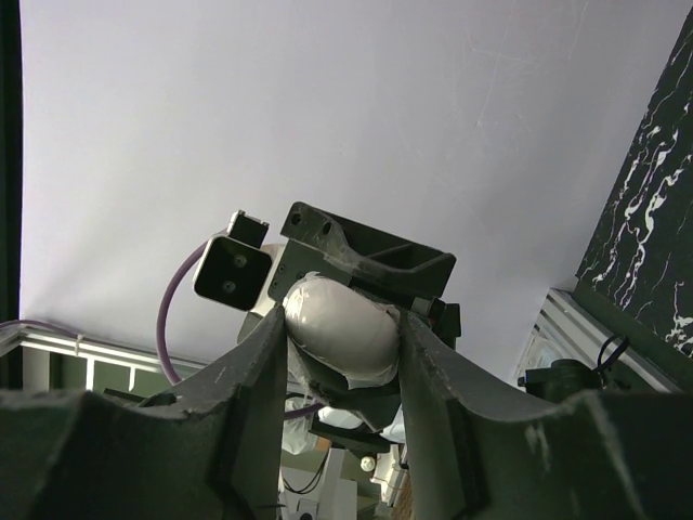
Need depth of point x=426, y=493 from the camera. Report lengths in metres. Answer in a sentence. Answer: Point x=426, y=493 has a depth from the camera of 0.063 m.
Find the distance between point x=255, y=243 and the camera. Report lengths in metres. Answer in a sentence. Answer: In camera coordinates, point x=255, y=243 has a depth of 0.281 m.
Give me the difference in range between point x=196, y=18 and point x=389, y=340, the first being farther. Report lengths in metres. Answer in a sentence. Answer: Seen from the camera, point x=196, y=18 lies further off than point x=389, y=340 by about 0.494 m.
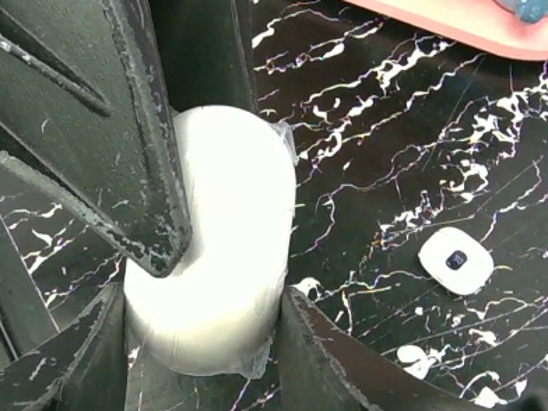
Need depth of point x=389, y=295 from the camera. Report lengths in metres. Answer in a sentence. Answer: Point x=389, y=295 has a depth from the camera of 0.460 m.
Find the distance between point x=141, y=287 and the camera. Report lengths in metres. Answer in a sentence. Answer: In camera coordinates, point x=141, y=287 has a depth of 0.127 m.
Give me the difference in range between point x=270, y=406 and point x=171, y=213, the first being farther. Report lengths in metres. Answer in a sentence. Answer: Seen from the camera, point x=270, y=406 lies further off than point x=171, y=213 by about 0.305 m.
